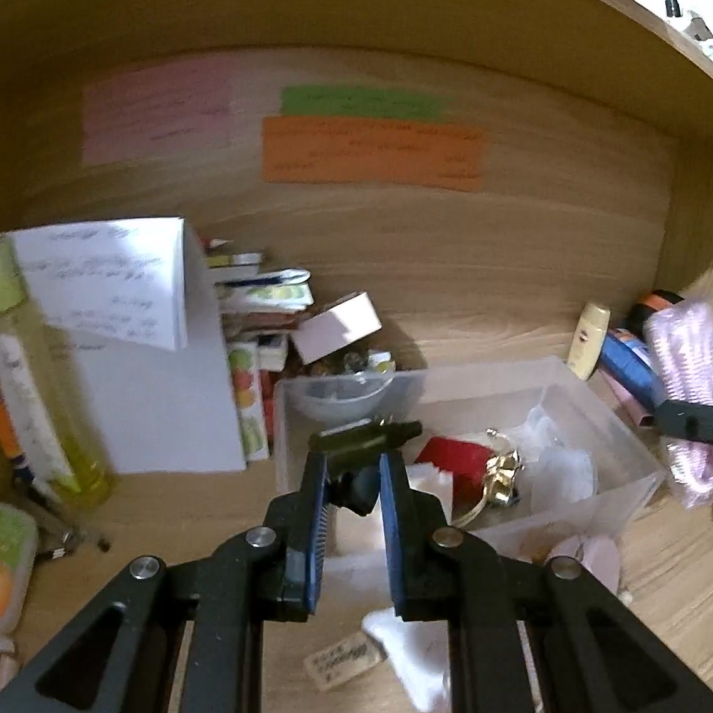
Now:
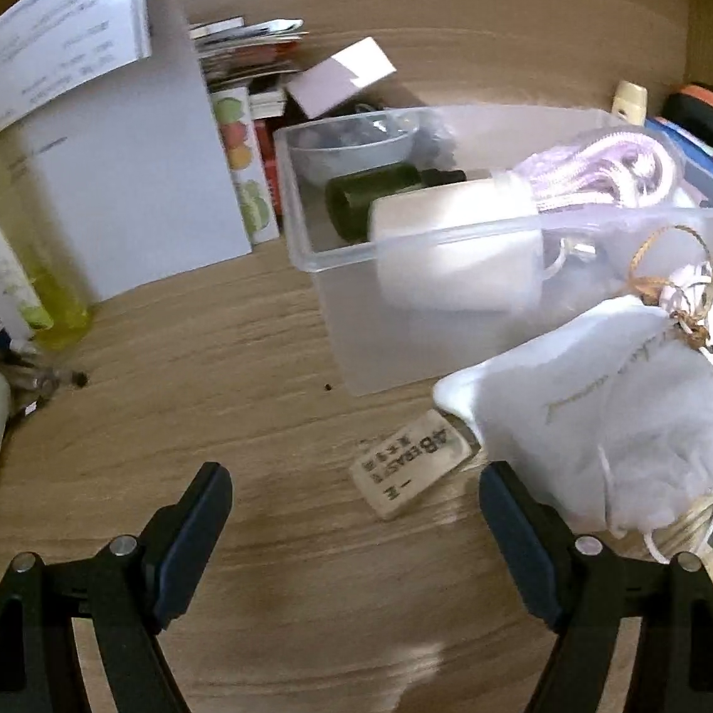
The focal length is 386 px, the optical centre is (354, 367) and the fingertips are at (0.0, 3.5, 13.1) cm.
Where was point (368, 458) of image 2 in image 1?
[315, 656]
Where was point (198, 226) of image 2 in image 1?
[205, 440]
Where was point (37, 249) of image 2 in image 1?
[69, 422]
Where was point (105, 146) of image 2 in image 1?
[136, 366]
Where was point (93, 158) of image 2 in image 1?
[125, 371]
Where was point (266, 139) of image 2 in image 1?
[267, 385]
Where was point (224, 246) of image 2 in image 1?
[224, 459]
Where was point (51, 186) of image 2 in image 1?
[87, 379]
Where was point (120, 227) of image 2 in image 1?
[142, 427]
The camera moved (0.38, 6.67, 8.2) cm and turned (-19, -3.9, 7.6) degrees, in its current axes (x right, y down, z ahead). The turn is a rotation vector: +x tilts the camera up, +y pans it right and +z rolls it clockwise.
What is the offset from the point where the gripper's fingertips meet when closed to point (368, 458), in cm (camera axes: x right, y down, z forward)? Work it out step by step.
In image 1: (315, 656)
Lens distortion: too large to triangulate
Depth by eye ~ 13.4 cm
Right of the camera = (x - centre x) * depth / focal length = (368 - 354) * 13.4 / 386 = 0.5 cm
Down from the camera = (y - centre y) * depth / focal length = (458 - 367) * 13.4 / 386 = 3.2 cm
From the fingertips = (right, down, depth) - fingertips = (0.5, 3.2, 13.4) - (0.0, 3.5, 13.1) = (0.5, -0.3, 0.3) cm
Is that point where the fingertips would close? yes
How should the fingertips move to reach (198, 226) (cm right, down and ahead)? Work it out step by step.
In image 1: (205, 440)
Lens distortion: too large to triangulate
Depth by eye ~ 22.1 cm
Right of the camera ~ -10.0 cm
Down from the camera ~ -9.0 cm
From the fingertips = (right, down, depth) - fingertips = (-10.0, -9.0, 22.1) - (0.0, 3.5, 13.1) = (-10.0, -12.5, 9.0) cm
Is that point where the fingertips would close? no
